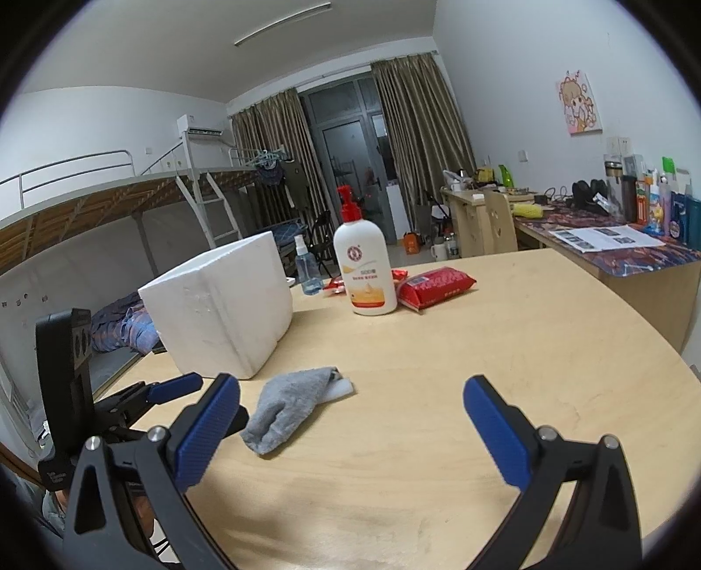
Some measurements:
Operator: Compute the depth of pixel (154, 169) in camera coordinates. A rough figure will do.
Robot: Around 2.14 metres
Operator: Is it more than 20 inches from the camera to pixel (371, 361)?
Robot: No
